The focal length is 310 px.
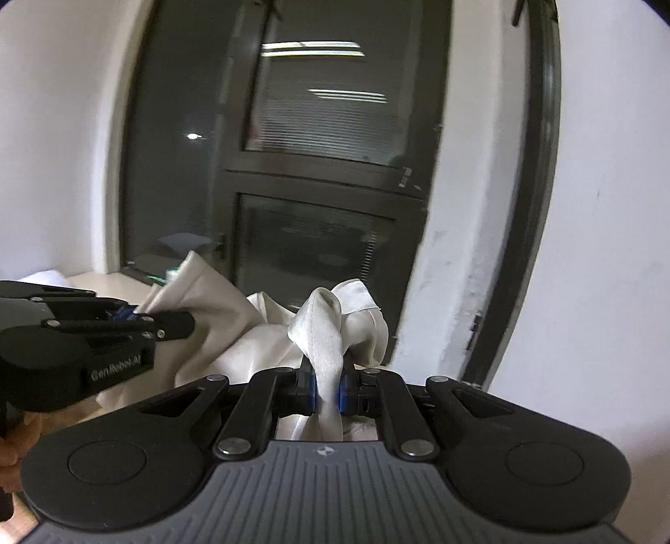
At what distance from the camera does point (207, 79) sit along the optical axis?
98.6cm

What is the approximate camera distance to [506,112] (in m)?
0.582

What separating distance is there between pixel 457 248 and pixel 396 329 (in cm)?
33.3

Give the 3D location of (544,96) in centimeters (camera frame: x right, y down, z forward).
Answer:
(47.6, -41.0, 46.1)

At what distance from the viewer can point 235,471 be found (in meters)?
0.047

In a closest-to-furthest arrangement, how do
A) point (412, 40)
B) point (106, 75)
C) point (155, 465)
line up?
point (155, 465), point (412, 40), point (106, 75)

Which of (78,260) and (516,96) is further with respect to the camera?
(78,260)

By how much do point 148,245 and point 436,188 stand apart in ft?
4.271

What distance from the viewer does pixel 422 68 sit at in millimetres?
741

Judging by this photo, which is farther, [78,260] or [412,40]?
[78,260]

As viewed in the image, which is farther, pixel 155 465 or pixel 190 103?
pixel 190 103

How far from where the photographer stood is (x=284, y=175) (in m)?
0.995

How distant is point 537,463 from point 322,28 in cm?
118.0

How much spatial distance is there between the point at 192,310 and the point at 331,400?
127mm

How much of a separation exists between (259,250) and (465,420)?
1.105 metres

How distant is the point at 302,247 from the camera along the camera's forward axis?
1048 mm

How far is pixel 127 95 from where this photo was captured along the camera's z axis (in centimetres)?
110.6

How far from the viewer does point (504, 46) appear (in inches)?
21.44

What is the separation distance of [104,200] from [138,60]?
2.475 feet

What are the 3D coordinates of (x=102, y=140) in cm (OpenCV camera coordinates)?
(-111.4, -70.8, 112.0)

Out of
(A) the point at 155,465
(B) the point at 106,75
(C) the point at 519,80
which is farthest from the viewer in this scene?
(B) the point at 106,75

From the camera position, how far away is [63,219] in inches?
43.59

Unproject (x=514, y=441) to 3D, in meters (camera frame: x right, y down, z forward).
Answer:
(0.040, 0.034, 0.051)
